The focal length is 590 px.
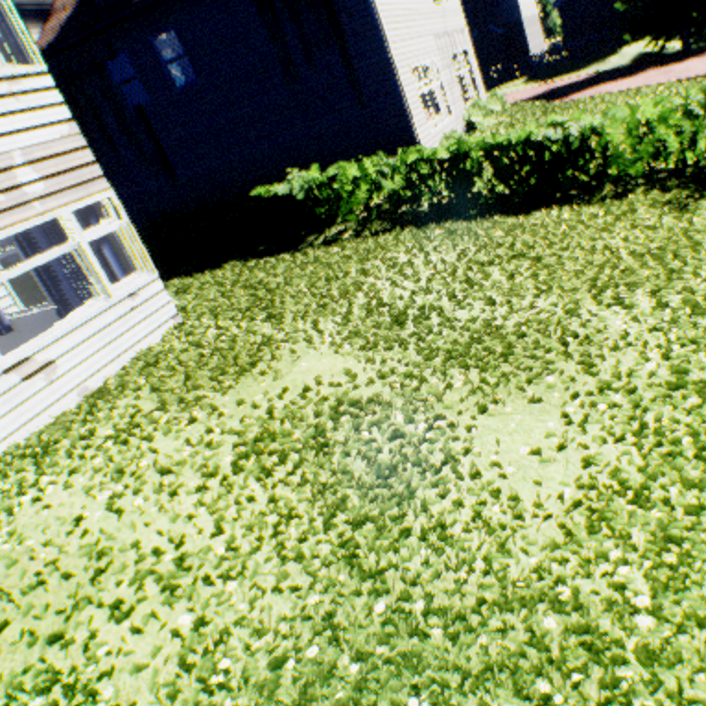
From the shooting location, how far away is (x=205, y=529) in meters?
5.71

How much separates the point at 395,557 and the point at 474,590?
756 millimetres

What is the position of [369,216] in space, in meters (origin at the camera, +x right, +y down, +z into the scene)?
(0.47, -3.28, 13.92)

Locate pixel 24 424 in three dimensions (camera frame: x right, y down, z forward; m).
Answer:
(-4.28, 0.91, 8.55)

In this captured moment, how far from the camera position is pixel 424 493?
5.23 metres

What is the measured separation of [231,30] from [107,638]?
16.8 meters

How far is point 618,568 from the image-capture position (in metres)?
3.94

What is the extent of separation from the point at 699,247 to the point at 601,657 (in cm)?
647

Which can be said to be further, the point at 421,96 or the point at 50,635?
the point at 421,96

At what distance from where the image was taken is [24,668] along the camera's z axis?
15.9 feet

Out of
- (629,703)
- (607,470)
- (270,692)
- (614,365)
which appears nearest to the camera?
(629,703)

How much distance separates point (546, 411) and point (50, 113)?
8601 mm

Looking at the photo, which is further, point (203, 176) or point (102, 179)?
point (203, 176)

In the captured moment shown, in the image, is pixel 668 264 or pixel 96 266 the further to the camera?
pixel 96 266

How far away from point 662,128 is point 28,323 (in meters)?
13.9

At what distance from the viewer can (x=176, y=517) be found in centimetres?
595

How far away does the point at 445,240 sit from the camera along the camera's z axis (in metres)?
11.5

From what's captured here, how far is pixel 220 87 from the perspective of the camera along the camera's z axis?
18.1 metres

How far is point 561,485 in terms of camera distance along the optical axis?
4830 mm

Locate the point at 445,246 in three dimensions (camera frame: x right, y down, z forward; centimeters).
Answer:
(182, -208, 1110)

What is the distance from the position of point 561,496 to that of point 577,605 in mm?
998

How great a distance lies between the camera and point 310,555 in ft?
16.1

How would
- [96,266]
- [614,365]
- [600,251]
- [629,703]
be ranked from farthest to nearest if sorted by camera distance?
[96,266], [600,251], [614,365], [629,703]
